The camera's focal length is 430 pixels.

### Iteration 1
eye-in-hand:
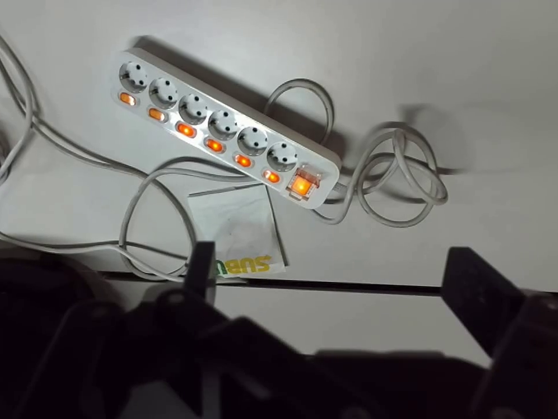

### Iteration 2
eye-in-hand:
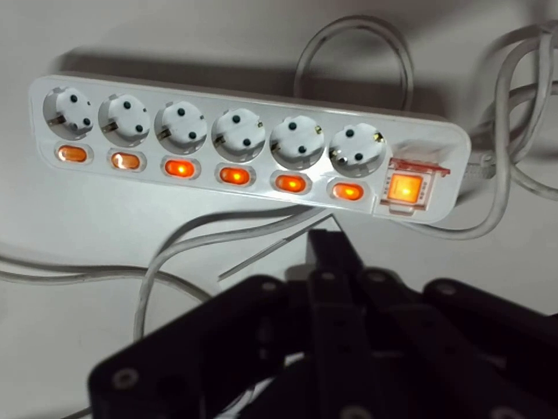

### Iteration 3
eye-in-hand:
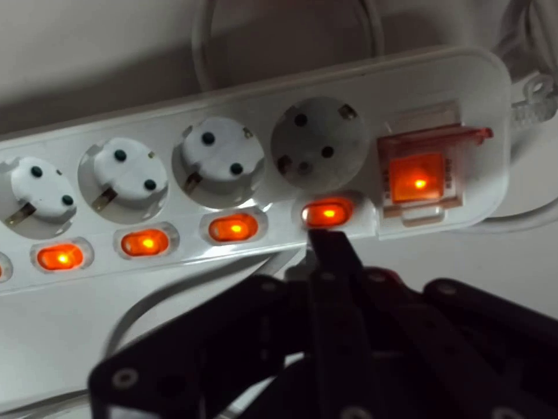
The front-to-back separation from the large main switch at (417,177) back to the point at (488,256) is 0.09 meters.
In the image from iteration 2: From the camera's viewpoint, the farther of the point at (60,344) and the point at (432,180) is the point at (60,344).
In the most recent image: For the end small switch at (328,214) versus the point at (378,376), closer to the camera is the point at (378,376).
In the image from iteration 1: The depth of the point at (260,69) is 0.54 meters.
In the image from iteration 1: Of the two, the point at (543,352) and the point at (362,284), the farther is the point at (362,284).
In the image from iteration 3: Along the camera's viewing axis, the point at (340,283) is 0.13 meters out.
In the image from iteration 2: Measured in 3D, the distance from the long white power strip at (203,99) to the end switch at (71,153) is 0.11 meters.
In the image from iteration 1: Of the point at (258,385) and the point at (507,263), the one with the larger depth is the point at (507,263).
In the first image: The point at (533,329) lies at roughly 0.10 meters from the camera.
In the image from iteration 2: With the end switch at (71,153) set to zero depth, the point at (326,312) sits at -0.21 meters.
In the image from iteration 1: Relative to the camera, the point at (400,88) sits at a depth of 0.53 meters.
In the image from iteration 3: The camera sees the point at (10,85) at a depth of 0.21 meters.
